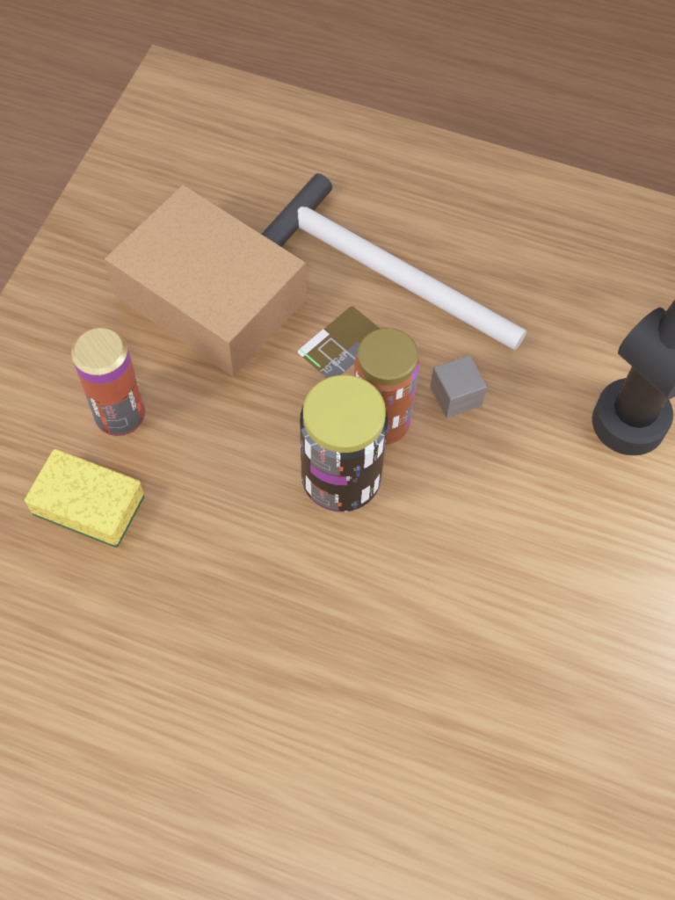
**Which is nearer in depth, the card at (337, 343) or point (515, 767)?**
point (515, 767)

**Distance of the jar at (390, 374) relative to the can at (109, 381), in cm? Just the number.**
26.8

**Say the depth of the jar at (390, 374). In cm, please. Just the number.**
106.3

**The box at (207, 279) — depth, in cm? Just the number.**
119.2

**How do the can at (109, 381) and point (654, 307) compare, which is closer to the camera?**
can at (109, 381)

